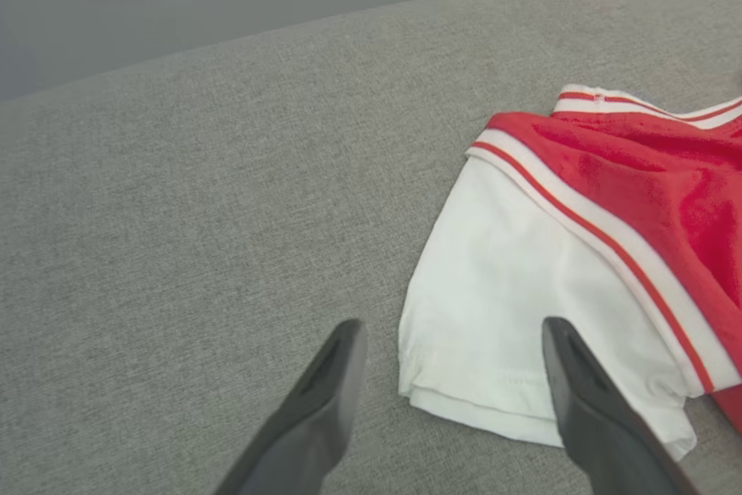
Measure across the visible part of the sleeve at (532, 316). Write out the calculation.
Real span ≈ 12.2 cm
Opposite edges: (416, 266), (697, 388)
Apparent span = √((697 - 416)² + (388 - 266)²) = 306 px
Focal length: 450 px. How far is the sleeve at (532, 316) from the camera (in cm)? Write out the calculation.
Depth = focal length × real span / apparent span = 450 × 12.2 / 306 = 17.9 cm
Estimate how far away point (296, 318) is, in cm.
18.6
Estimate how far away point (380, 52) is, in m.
0.254
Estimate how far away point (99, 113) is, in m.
0.222
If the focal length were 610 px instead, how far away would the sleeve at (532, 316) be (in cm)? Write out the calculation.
Depth = focal length × real span / apparent span = 610 × 12.2 / 306 = 24.3 cm
